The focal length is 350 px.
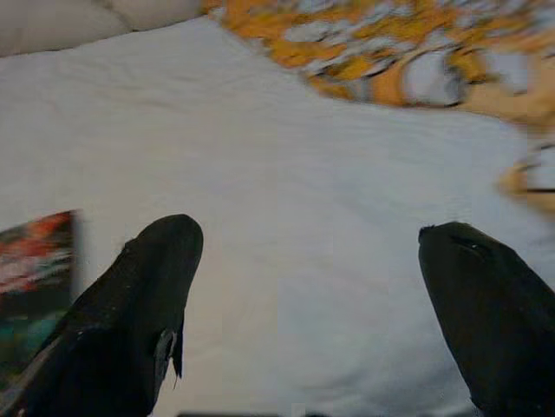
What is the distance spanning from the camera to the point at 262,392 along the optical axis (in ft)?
0.967

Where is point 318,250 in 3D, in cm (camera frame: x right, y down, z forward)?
(4.1, 4.3, 37.8)

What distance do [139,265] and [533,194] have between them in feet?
1.480

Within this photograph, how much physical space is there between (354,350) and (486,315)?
10.48 inches

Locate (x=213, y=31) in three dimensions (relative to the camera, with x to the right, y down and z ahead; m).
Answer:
(-0.179, -0.482, 0.958)

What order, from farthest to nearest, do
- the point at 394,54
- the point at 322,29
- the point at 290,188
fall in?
the point at 322,29, the point at 394,54, the point at 290,188

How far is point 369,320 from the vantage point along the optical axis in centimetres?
33.0

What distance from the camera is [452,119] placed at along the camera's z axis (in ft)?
1.778

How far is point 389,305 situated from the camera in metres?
0.338

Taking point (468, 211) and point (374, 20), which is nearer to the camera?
point (468, 211)

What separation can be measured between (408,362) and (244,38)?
2.735 ft

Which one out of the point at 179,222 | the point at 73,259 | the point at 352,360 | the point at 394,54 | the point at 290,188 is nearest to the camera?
the point at 179,222

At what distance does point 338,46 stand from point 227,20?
40.3cm

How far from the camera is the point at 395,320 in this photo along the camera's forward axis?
13.05 inches

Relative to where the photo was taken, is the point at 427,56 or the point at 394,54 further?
the point at 394,54

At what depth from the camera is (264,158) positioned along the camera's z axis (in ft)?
1.661

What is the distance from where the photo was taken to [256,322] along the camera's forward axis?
0.325 metres

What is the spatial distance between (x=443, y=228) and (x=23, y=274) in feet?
1.350

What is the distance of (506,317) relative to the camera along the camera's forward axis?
6.6 centimetres

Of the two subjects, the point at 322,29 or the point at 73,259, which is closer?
the point at 73,259

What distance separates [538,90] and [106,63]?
88.1 centimetres

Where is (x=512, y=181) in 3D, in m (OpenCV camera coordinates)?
(0.271, -0.033, 0.410)

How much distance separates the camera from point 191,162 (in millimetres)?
511
